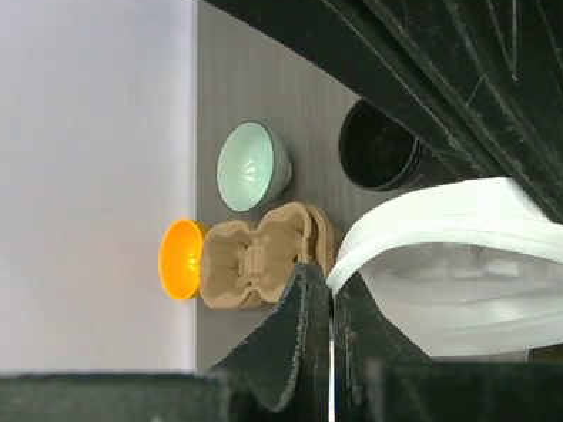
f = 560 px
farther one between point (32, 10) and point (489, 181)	Point (32, 10)
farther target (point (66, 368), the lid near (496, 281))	Point (66, 368)
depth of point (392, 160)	542 millimeters
